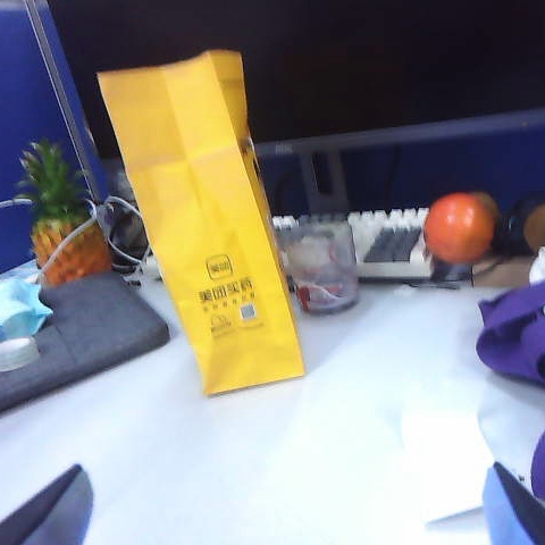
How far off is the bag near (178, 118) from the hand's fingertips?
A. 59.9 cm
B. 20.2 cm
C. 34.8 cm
C
